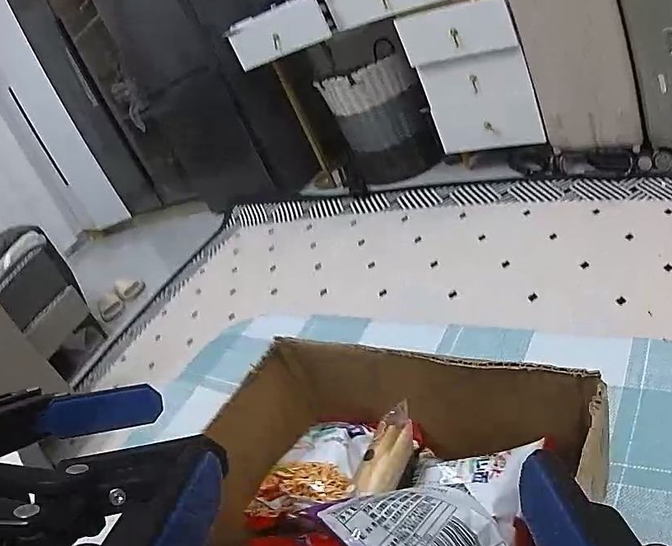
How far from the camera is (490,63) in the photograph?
152.4 cm

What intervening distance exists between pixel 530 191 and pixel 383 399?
1469 millimetres

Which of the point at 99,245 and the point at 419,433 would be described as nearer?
the point at 419,433

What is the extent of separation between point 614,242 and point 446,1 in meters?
0.93

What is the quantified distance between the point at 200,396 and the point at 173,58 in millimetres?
2110

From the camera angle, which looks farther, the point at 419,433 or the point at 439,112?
the point at 439,112

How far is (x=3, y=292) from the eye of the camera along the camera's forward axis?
1.68m

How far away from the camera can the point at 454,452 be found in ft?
0.97

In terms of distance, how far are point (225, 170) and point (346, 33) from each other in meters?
0.92

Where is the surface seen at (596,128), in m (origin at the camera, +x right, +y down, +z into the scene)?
(0.832, -0.492, 1.446)

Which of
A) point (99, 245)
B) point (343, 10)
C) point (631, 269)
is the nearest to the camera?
point (631, 269)

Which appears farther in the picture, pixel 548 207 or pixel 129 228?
pixel 129 228

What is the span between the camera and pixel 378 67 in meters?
1.82

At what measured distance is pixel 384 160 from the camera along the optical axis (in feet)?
6.60

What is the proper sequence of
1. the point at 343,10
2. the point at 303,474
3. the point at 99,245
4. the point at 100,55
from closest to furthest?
the point at 303,474 → the point at 343,10 → the point at 100,55 → the point at 99,245

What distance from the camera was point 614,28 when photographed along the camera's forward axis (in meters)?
1.20

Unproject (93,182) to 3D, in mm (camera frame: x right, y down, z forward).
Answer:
(-1735, -685, 3300)

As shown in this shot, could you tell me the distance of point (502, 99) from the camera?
158.6 centimetres

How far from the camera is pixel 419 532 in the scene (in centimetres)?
17.8

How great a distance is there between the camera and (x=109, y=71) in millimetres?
2560

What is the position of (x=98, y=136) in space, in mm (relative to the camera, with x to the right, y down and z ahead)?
(-1549, -917, 2970)

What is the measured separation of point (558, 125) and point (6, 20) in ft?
11.47

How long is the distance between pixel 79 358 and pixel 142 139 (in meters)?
1.37
